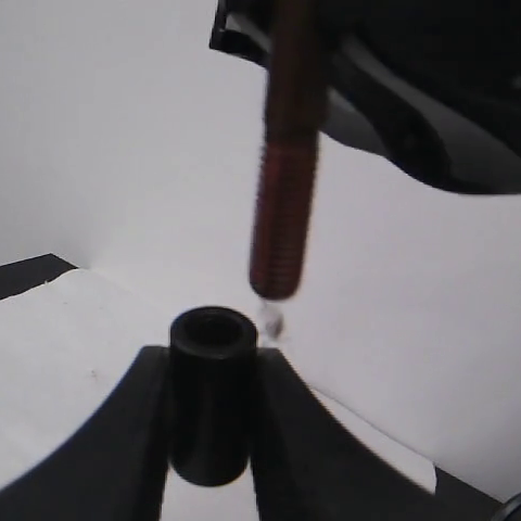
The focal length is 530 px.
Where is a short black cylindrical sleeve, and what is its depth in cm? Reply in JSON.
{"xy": [214, 391], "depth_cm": 10.2}
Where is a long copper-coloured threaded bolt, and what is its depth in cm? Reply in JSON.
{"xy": [284, 163], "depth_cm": 8.3}
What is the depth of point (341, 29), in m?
0.08
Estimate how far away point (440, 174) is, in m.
0.13
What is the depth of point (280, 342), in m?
0.76
